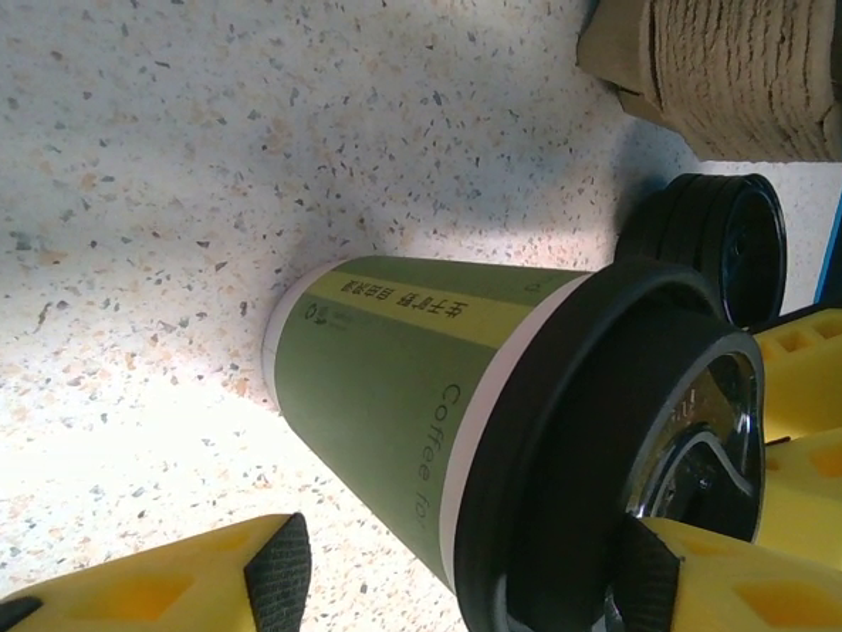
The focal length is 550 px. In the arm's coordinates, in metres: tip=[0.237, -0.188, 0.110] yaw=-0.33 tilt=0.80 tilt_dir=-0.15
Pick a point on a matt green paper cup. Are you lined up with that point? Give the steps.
Matt green paper cup: pixel (446, 384)
Where the gripper would land, going straight down: (461, 543)
Gap right in the picture ≈ 0.011 m (measured parallel to the ground, though from here the point appears left of the landing spot)
Gap up in the picture ≈ 0.022 m
Picture right, in the arm's axes = (cos(yaw), sin(yaw)) = (cos(-0.33), sin(-0.33)) = (0.946, -0.324)
Picture up, in the arm's axes = (-sin(yaw), cos(yaw)) = (0.324, 0.946)
Move = gap right · picture right + gap up · picture up = 0.011 · (0.946, -0.324) + 0.022 · (0.324, 0.946) = (0.018, 0.017) m
New position = tip + move = (0.237, -0.188) + (0.018, 0.017) = (0.255, -0.171) m
Distance to move = √(0.018² + 0.017²) = 0.025 m
Lined up (within 0.02 m)? 0.025 ≥ 0.02, so no
